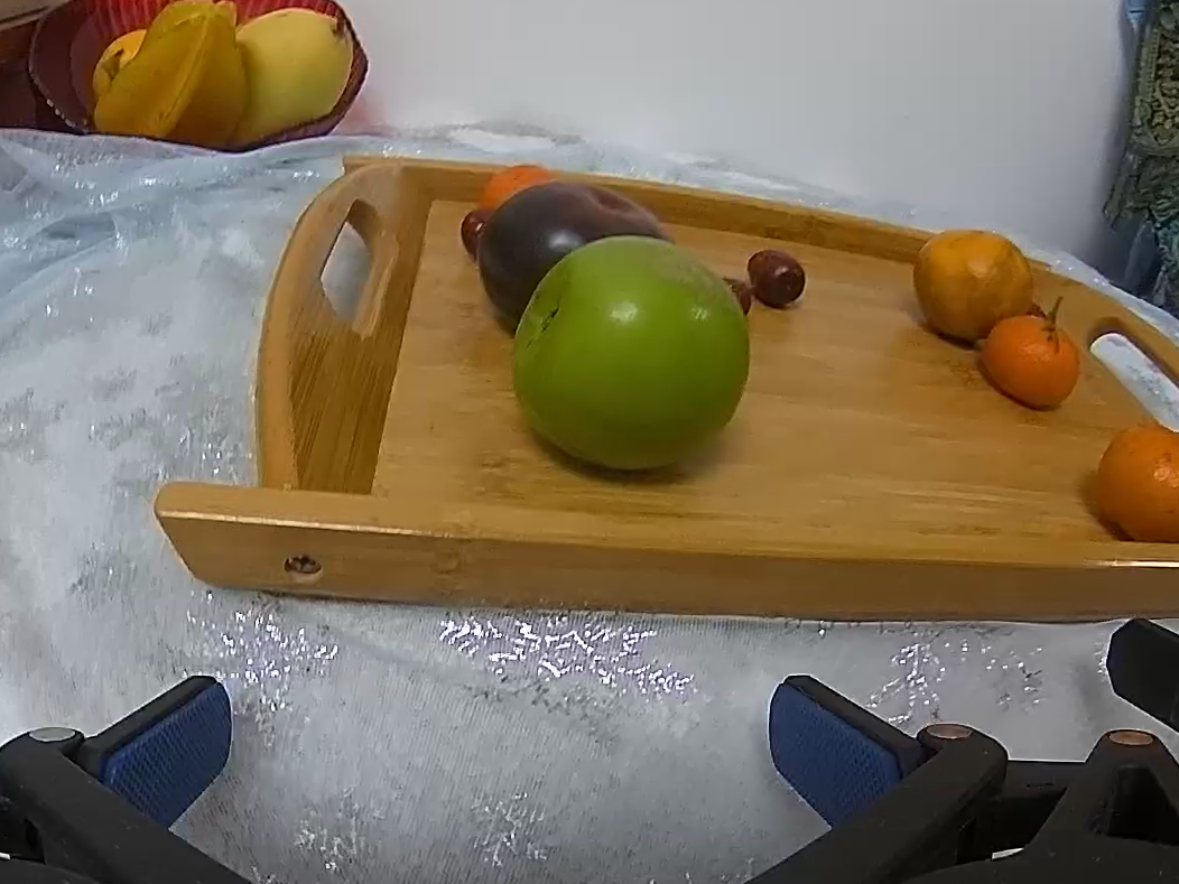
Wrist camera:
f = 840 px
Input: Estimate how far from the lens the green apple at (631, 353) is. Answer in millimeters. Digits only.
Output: 188
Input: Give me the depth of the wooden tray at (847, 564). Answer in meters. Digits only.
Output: 0.176
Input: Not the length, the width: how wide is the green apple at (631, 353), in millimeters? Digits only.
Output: 57
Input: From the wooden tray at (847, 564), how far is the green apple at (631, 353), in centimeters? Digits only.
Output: 6.9
